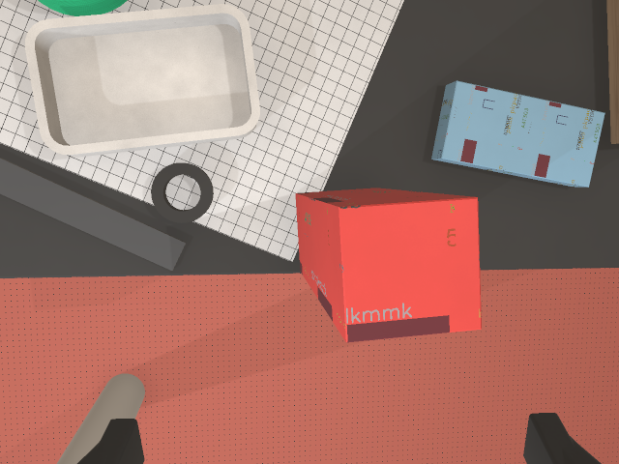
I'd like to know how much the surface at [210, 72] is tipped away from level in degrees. 0
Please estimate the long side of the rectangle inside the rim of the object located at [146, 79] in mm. 163
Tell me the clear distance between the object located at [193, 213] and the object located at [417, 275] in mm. 75
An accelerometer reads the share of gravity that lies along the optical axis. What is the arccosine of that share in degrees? 9
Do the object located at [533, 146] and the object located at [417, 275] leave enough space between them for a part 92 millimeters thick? no
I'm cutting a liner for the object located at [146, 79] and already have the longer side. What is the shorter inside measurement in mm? 92
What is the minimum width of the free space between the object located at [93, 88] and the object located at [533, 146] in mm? 167
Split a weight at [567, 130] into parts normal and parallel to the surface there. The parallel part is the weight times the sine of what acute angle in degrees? 0
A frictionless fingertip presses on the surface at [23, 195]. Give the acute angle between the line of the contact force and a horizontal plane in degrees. 90
